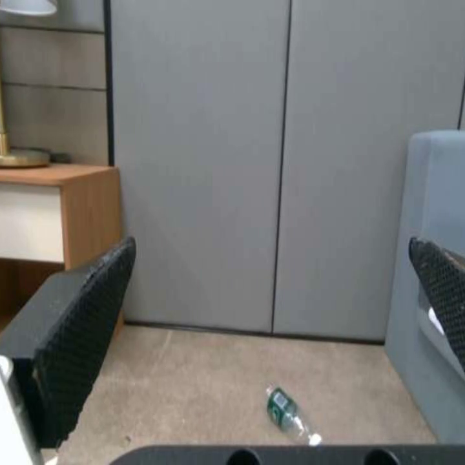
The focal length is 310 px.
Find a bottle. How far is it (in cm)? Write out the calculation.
Pixel: (285, 414)
Endpoints: (278, 427), (300, 411)
Apparent span = √((300 - 278)² + (427 - 411)²) = 27 px
Physical span ≈ 6.1 cm
Distance = focal length · physical span / apparent span = 310 · 6.1 / 27 = 70.0 cm
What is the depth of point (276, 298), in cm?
107.1
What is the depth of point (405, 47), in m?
0.90
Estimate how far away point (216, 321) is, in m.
1.10
